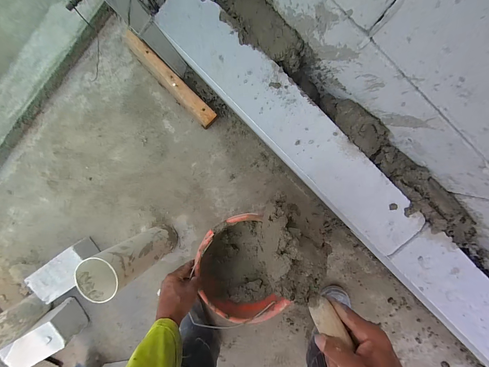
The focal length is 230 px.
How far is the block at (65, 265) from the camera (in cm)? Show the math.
Edge pixels: (34, 293), (98, 247)
Actual span ≈ 23.7 cm
Span in pixels = √((98 - 34)² + (293 - 247)²) = 79 px
Distance = focal length × actual span / span in pixels = 230 × 23.7 / 79 = 69.0 cm
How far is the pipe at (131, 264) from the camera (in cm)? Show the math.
Edge pixels: (77, 289), (177, 239)
Actual span ≈ 27.3 cm
Span in pixels = √((177 - 77)² + (289 - 239)²) = 112 px
Distance = focal length × actual span / span in pixels = 230 × 27.3 / 112 = 56.1 cm
